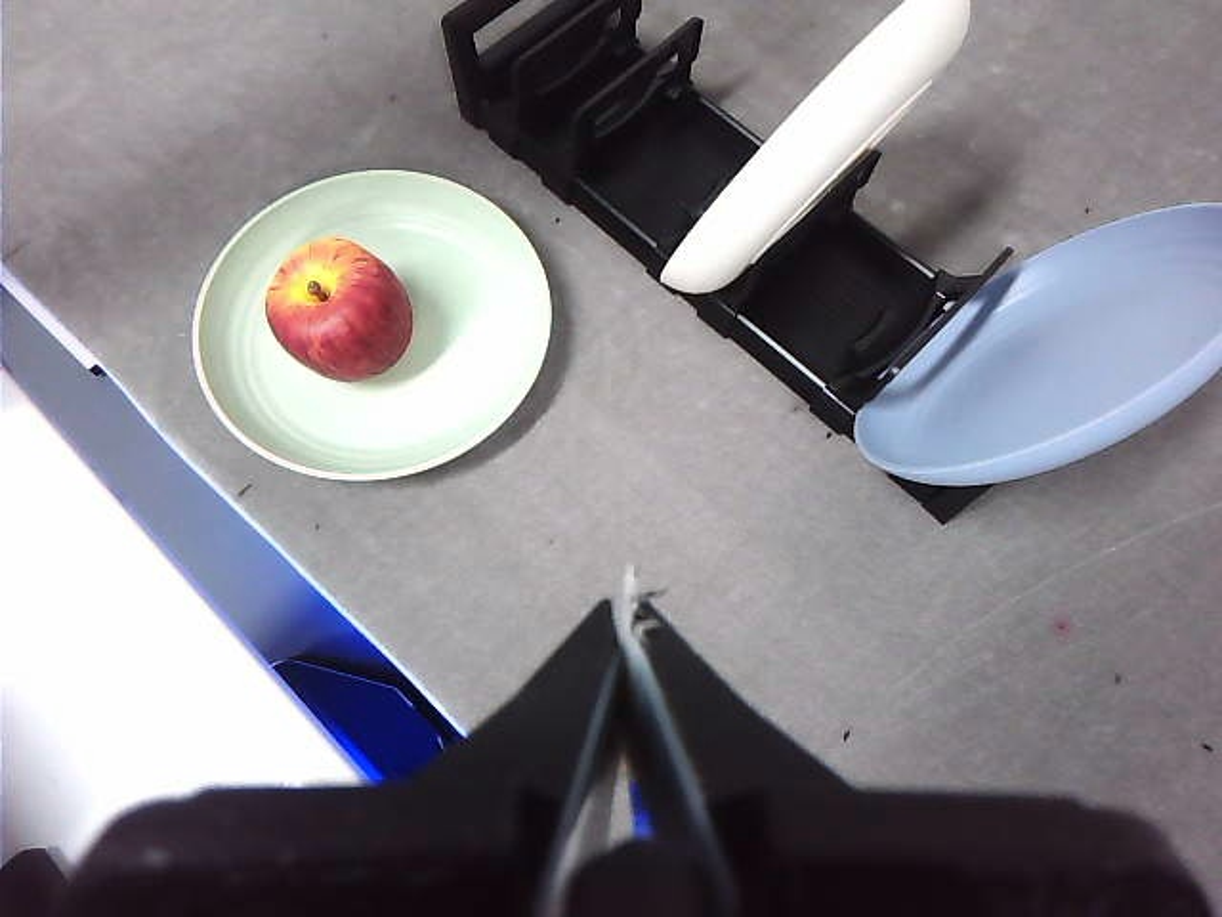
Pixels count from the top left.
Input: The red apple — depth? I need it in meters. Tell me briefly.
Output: Around 0.443m.
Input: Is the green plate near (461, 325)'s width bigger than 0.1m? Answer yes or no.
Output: Yes
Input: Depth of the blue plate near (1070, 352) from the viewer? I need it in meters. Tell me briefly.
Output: It's about 0.431m away.
